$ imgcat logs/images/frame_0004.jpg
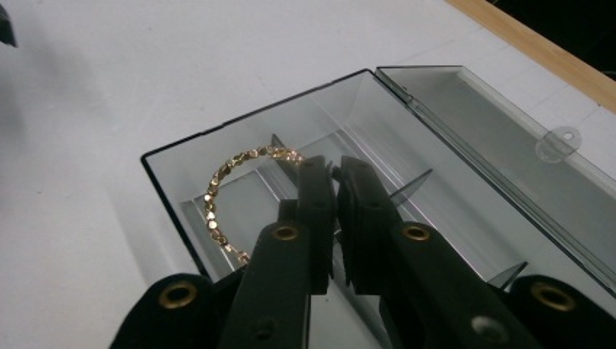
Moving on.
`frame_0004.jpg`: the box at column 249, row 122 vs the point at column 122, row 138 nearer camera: the box at column 249, row 122
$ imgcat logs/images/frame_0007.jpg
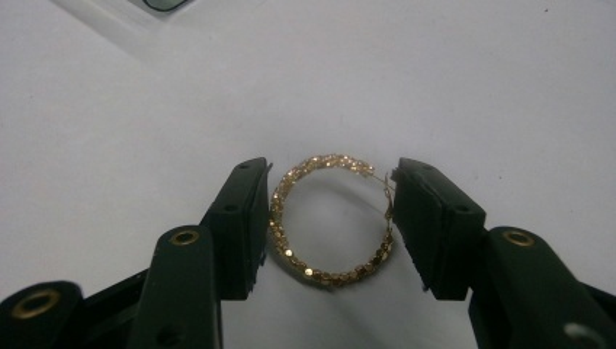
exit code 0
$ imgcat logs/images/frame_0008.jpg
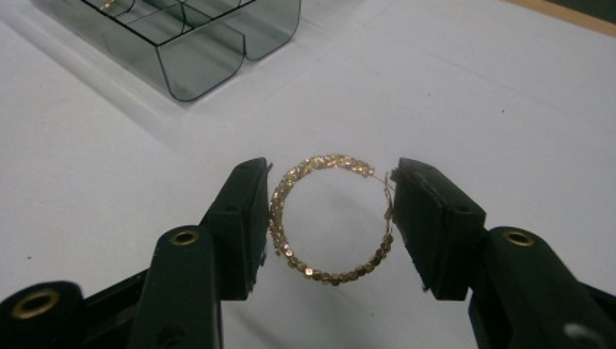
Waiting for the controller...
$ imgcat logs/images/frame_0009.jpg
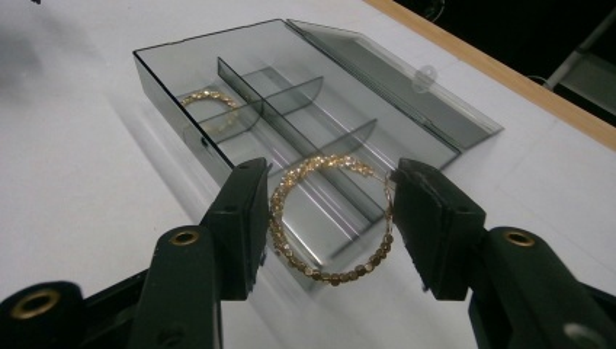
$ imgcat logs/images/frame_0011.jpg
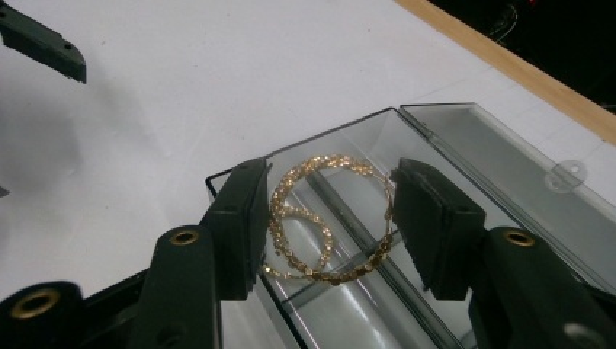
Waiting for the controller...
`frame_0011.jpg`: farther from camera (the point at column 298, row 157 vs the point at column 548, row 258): the point at column 298, row 157
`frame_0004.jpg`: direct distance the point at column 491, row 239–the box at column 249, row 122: 127mm
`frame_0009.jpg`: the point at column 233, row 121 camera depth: 229mm
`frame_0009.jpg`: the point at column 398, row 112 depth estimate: 212mm
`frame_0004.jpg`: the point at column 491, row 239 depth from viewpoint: 150mm
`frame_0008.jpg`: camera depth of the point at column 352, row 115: 205mm
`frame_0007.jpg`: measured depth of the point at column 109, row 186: 119mm
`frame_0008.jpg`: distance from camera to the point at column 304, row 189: 168mm
